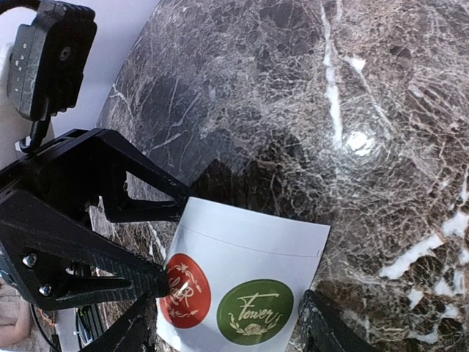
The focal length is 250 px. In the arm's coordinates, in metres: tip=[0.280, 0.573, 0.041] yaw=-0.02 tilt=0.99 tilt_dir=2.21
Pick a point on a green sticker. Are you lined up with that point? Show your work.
Green sticker: at (255, 312)
Going straight down, the gripper lands at: (228, 304)
Error right in the picture ≈ 0.011 m
Error up in the picture ≈ -0.003 m
Picture right, in the arm's axes = (cos(yaw), sin(yaw)) = (cos(-0.02), sin(-0.02)) = (1.000, -0.020)
Picture up, in the arm's axes = (-sin(yaw), cos(yaw)) = (0.020, 1.000)
Move = error right × picture right + error up × picture up = 0.011 × (1.000, -0.020) + (-0.003) × (0.020, 1.000) = (0.011, -0.003) m
Target = tip + move = (0.280, 0.573) + (0.011, -0.003) = (0.291, 0.570) m
Distance to move = √(0.011² + (-0.003)²) = 0.011 m
Lined up (within 0.02 m)? 0.011 < 0.02, so yes
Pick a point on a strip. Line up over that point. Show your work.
Strip: at (249, 242)
Going straight down, the gripper lands at: (228, 304)
Error right in the picture ≈ 0.011 m
Error up in the picture ≈ 0.025 m
Picture right, in the arm's axes = (cos(yaw), sin(yaw)) = (cos(-0.02), sin(-0.02)) = (1.000, -0.020)
Picture up, in the arm's axes = (-sin(yaw), cos(yaw)) = (0.020, 1.000)
Move = error right × picture right + error up × picture up = 0.011 × (1.000, -0.020) + 0.025 × (0.020, 1.000) = (0.011, 0.025) m
Target = tip + move = (0.280, 0.573) + (0.011, 0.025) = (0.291, 0.598) m
Distance to move = √(0.011² + 0.025²) = 0.027 m
Lined up before the move (within 0.02 m)? 0.027 ≥ 0.02, so no
